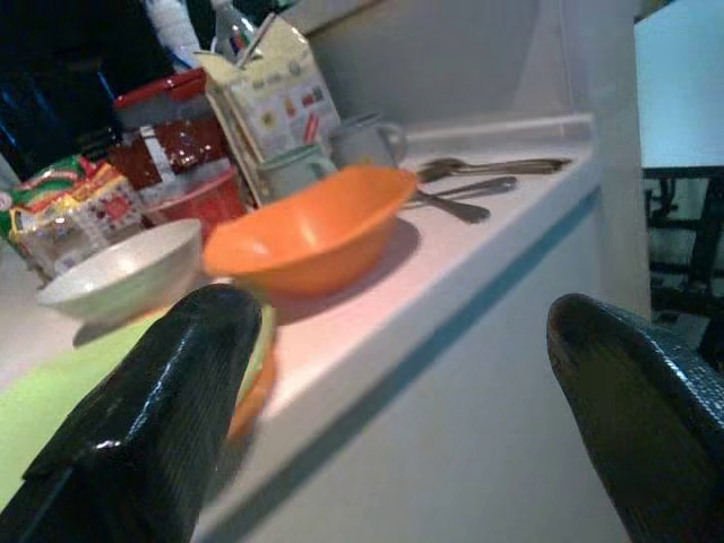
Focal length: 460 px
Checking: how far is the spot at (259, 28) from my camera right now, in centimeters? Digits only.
58.5

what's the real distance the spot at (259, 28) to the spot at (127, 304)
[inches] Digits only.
16.0

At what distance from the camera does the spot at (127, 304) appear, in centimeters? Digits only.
39.4

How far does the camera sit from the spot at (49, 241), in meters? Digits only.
0.534

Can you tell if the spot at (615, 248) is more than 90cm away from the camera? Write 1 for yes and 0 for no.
0

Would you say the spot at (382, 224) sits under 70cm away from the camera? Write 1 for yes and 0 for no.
1

